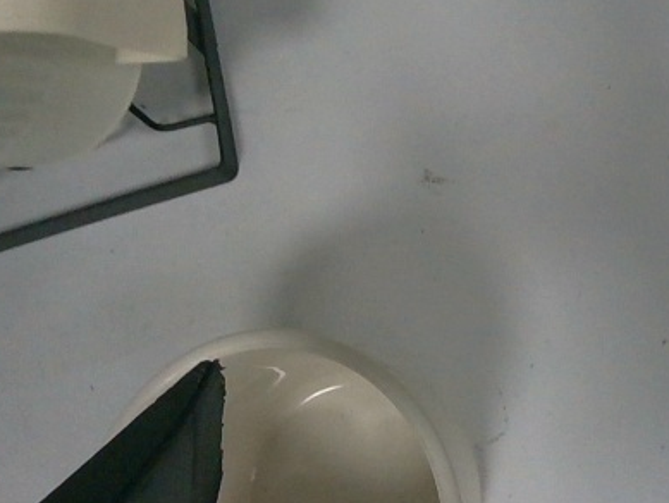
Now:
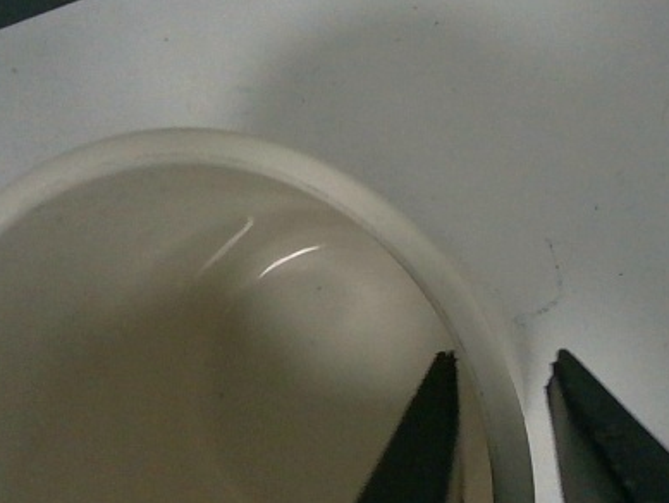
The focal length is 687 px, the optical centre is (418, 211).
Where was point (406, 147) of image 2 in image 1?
[400, 319]
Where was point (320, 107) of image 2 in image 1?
[339, 288]
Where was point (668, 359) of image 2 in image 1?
[581, 475]
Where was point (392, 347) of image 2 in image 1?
[388, 465]
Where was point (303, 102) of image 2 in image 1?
[327, 283]
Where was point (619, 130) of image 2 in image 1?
[547, 311]
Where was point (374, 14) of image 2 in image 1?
[378, 223]
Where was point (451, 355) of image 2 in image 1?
on the gripper
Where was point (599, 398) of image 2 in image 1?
on the gripper
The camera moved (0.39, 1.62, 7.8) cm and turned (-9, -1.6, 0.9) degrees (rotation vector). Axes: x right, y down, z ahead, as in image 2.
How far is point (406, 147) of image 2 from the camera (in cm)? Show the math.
In image 1: (400, 319)
Lens distortion: small
Without the rotation = (400, 319) rotated by (9, 1.6, -0.9) degrees = (420, 210)
Disparity in y = 210 - 147 = 63 px
Pixels from centre = 210 - 211 = -1 px
Depth = (focal length * move down - pixels from centre * move ahead) / disparity = (687 * 1.62 - (-1) * 7.8) / 63 = (1112.94 - (-7.8)) / 63 = 1120.74 / 63 = 17.8 cm
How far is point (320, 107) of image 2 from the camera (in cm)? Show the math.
In image 1: (339, 288)
Lens distortion: small
Without the rotation = (339, 288) rotated by (9, 1.6, -0.9) degrees = (359, 181)
Disparity in y = 181 - 107 = 74 px
Pixels from centre = 181 - 211 = -30 px
Depth = (focal length * move down - pixels from centre * move ahead) / disparity = (687 * 1.62 - (-30) * 7.8) / 74 = (1112.94 - (-234)) / 74 = 1346.94 / 74 = 18.2 cm
